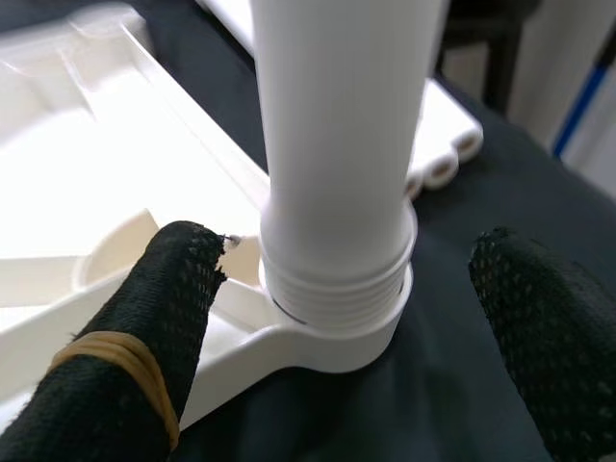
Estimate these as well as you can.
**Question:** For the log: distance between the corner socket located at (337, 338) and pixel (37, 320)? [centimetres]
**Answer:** 10.6cm.

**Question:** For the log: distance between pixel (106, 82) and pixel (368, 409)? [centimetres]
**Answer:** 29.3cm.

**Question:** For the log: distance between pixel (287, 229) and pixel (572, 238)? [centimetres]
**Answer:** 16.9cm.

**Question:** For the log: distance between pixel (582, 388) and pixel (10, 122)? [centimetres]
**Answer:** 33.5cm.

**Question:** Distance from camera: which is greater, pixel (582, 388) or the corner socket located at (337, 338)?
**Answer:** The corner socket located at (337, 338).

